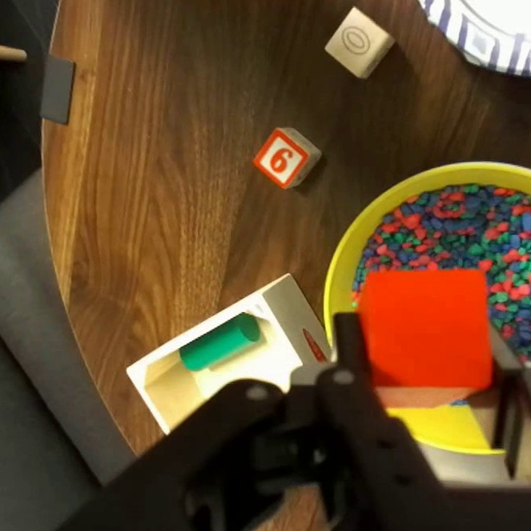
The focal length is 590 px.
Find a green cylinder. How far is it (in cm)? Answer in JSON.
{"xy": [232, 337], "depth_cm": 44.8}
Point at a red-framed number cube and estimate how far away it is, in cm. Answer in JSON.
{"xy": [286, 158], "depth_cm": 39.8}
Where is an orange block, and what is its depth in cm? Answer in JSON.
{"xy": [421, 305], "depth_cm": 15.0}
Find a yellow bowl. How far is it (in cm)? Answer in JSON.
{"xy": [443, 427], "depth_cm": 38.2}
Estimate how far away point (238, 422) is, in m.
0.110
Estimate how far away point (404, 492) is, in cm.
8.5
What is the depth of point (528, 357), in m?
0.364
